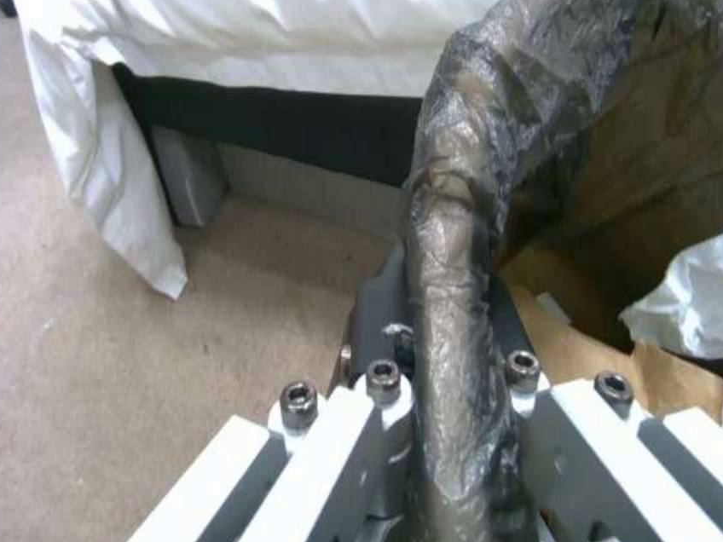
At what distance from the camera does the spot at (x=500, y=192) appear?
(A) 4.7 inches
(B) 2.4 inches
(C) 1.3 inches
(A) 4.7 inches
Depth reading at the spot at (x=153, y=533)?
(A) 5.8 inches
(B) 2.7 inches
(B) 2.7 inches
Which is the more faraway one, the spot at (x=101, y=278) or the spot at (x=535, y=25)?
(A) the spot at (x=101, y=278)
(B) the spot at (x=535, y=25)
(A) the spot at (x=101, y=278)
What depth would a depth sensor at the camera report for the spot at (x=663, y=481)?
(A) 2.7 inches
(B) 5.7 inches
(A) 2.7 inches
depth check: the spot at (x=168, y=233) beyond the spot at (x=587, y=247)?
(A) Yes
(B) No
(A) Yes
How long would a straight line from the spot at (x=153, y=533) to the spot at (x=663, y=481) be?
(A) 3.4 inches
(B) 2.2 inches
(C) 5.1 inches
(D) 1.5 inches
(A) 3.4 inches
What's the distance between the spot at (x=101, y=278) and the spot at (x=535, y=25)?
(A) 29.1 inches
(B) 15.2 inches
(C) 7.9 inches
(A) 29.1 inches
